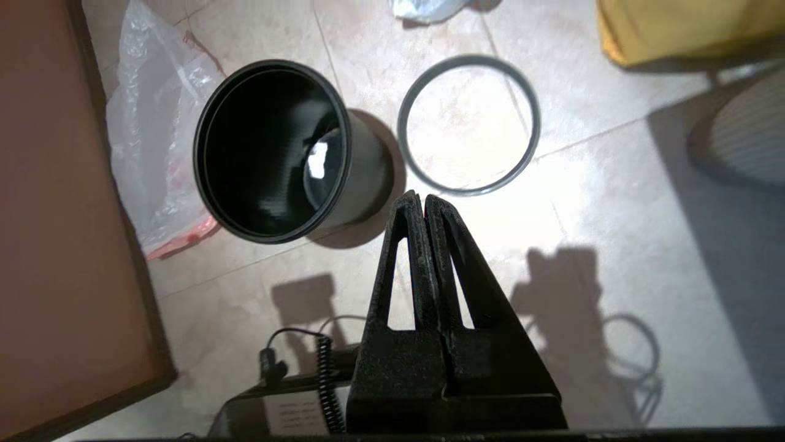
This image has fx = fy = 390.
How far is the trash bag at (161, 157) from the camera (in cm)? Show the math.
Actual span ≈ 50.1 cm
Endpoints: (157, 256), (168, 24)
Span in the image = √((168 - 157)² + (256 - 24)²) = 232 px
Depth = focal length × actual span / span in the image = 390 × 50.1 / 232 = 84.2 cm
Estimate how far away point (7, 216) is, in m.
0.724
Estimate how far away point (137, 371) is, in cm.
85.2
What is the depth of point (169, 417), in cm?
92.3
